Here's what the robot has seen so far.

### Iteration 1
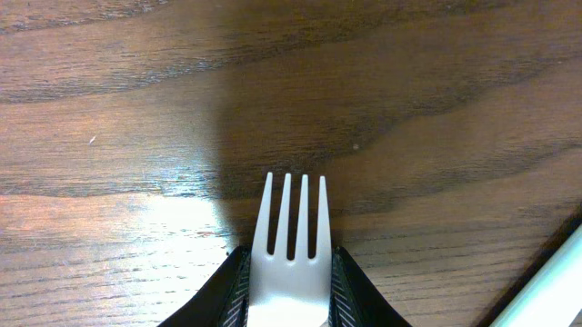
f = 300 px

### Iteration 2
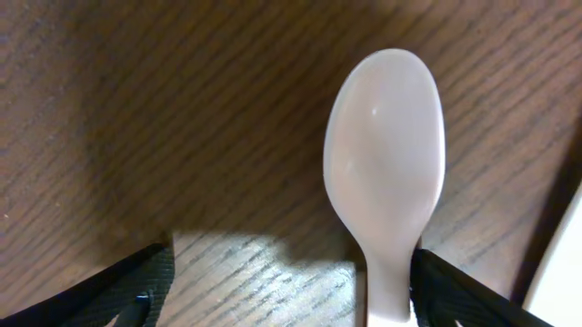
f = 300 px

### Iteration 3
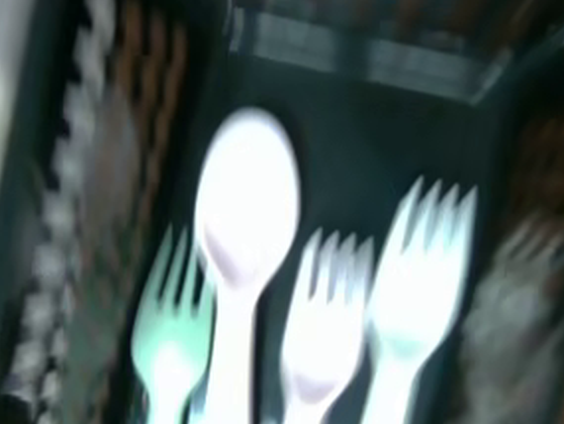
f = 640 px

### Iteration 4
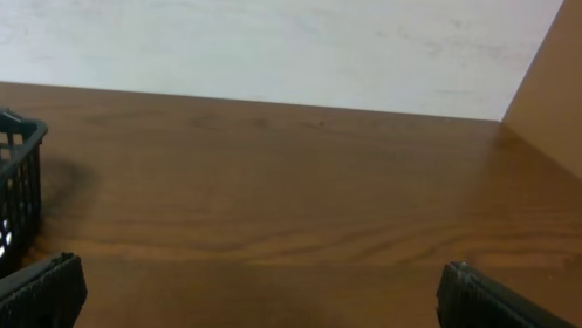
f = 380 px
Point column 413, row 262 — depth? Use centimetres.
36.3cm.

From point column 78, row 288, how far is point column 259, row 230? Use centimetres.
26.6cm.

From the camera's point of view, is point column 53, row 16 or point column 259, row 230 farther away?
Point column 53, row 16.

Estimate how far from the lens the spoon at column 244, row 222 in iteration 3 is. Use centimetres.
22.7cm.

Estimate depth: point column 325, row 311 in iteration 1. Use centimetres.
8.8cm.

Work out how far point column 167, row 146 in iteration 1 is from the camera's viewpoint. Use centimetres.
8.8cm.

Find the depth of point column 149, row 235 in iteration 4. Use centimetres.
33.0cm.

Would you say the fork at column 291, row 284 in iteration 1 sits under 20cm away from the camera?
Yep.

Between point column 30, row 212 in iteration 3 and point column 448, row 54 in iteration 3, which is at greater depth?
Point column 448, row 54 in iteration 3.

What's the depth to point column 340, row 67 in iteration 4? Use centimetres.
60.6cm.

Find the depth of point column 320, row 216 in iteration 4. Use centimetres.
39.4cm.

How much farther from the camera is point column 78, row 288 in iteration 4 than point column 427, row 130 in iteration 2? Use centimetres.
2.1cm.

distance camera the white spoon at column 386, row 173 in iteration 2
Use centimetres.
8.0cm.

